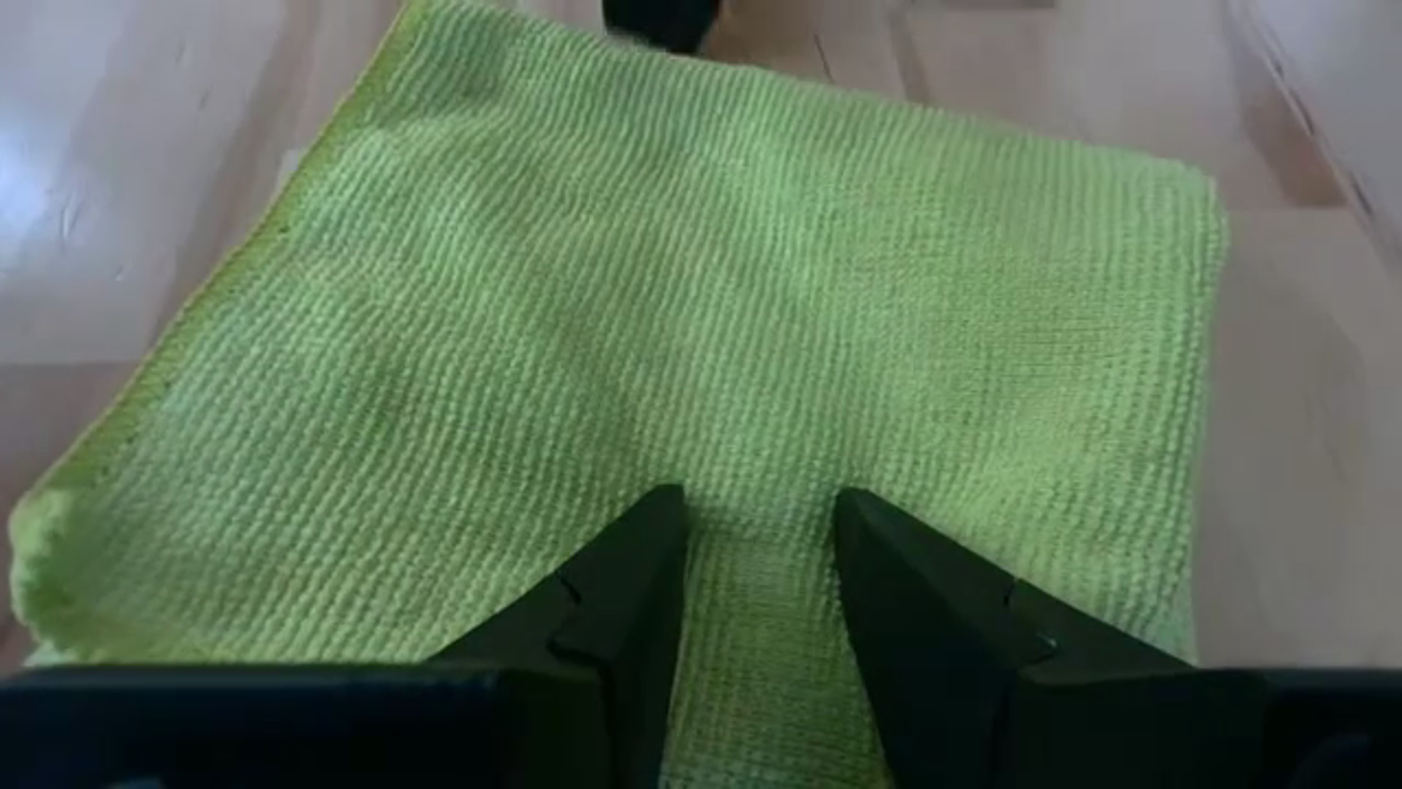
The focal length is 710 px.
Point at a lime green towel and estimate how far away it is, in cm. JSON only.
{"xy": [625, 270], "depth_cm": 11.6}
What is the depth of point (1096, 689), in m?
0.049
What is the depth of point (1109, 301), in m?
0.110
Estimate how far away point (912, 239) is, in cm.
11.9
